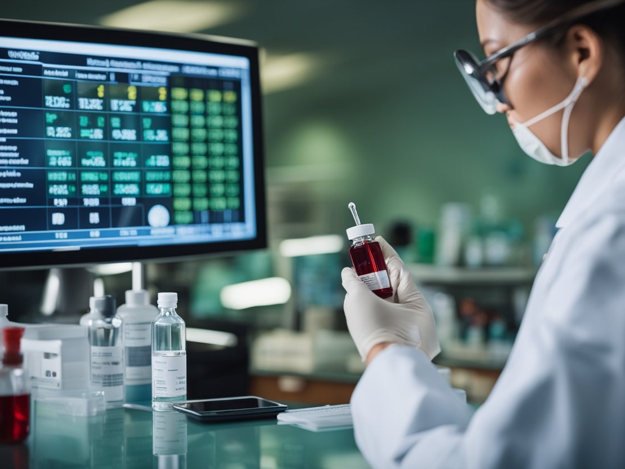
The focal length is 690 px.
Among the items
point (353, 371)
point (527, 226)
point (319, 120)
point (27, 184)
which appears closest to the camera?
point (27, 184)

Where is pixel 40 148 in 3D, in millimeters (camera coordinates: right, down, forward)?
(-474, -150, 1203)

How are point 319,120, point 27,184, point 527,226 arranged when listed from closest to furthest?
point 27,184 → point 527,226 → point 319,120

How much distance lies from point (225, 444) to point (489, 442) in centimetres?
43

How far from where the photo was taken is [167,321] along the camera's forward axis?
1.22 meters

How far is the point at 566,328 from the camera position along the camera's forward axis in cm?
65

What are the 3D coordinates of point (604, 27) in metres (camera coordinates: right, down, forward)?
(0.33, -0.24, 0.79)

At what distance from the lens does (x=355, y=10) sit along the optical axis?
3917 mm

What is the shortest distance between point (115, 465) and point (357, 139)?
4728 mm

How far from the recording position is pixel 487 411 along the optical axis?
669 mm

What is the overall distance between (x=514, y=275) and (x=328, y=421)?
10.3 feet

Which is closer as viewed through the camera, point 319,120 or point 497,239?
point 497,239

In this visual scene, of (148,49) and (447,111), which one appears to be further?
(447,111)

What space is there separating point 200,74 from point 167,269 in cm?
418

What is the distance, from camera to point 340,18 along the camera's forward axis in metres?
4.05

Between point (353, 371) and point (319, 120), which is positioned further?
point (319, 120)

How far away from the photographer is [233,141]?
1.41 m

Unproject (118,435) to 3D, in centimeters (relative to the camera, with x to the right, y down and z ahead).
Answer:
(-29, 30, 102)

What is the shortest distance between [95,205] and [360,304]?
0.57 meters

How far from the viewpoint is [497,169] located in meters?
4.68

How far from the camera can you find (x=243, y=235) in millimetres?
1428

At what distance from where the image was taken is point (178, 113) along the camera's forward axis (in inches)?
53.0

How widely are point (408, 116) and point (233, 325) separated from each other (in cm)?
339
